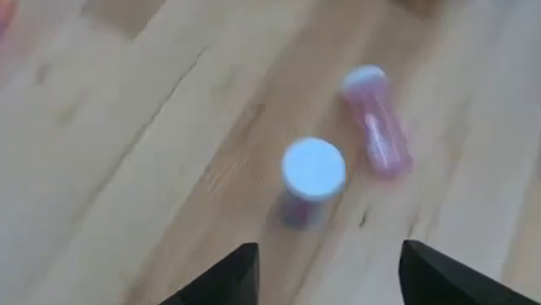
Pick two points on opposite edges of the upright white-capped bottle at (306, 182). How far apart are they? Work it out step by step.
True size ≈ 2.5 cm
Opposite edges: (284, 181), (343, 185)
Size in the image = √((343 - 284)² + (185 - 181)²) = 59 px
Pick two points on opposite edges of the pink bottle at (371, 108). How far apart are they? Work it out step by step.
True size ≈ 6.6 cm
Opposite edges: (358, 67), (394, 175)
Size in the image = √((394 - 358)² + (175 - 67)²) = 114 px
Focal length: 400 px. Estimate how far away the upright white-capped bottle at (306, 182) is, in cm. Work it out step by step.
Distance = focal length × true size / size in the image = 400 × 2.5 / 59 = 16.9 cm
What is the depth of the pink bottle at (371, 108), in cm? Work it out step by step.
Distance = focal length × true size / size in the image = 400 × 6.6 / 114 = 23.2 cm
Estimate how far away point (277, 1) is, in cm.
27.7
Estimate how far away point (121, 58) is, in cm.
25.3
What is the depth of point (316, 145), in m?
0.173
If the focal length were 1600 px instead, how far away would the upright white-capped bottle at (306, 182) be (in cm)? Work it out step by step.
Distance = focal length × true size / size in the image = 1600 × 2.5 / 59 = 67.8 cm
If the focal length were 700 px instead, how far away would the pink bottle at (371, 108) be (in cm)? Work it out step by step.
Distance = focal length × true size / size in the image = 700 × 6.6 / 114 = 40.5 cm
